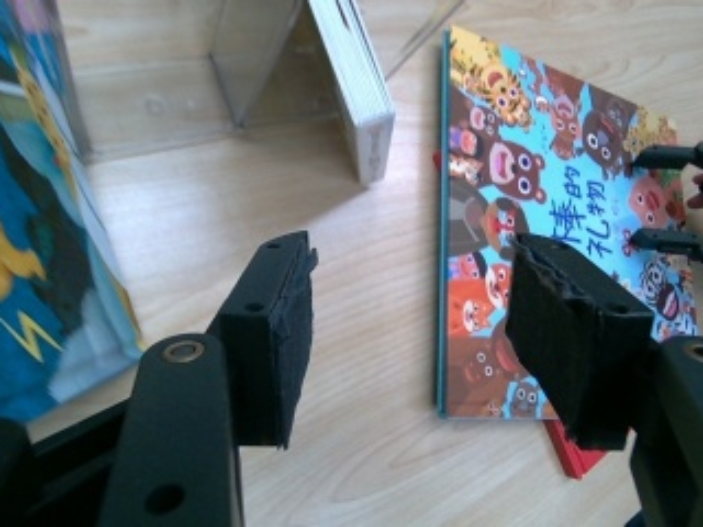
i need the depth for pixel (x=389, y=227)
Tell me briefly.
Answer:
Depth: 12.0 in.
How far would I have to move to get from pixel (x=418, y=55) to pixel (x=528, y=220) in a straight line? Tell me briefly.
Answer:
Around 5.6 in, point to point.
what is distance between pixel (x=673, y=277) and pixel (x=348, y=501)
Tell me briefly.
Answer:
I'd say 12.7 in.
What distance is there between pixel (x=146, y=154) and pixel (x=389, y=227)? Tell me briefly.
Answer:
About 5.8 in apart.
Need the camera-distance difference: pixel (x=418, y=55) minus pixel (x=146, y=154). Tell me briefly.
Answer:
3.6 in behind.
